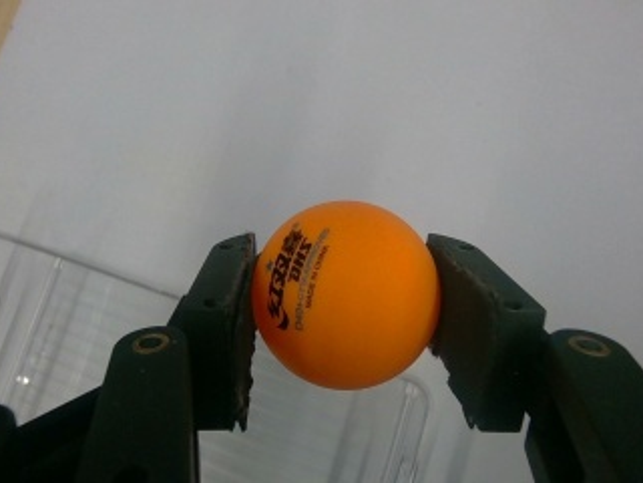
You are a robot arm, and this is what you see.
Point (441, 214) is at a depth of 11 inches.
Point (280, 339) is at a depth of 3 inches.
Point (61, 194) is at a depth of 12 inches.
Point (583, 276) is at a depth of 10 inches.
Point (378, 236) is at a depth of 3 inches.
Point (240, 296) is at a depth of 3 inches.
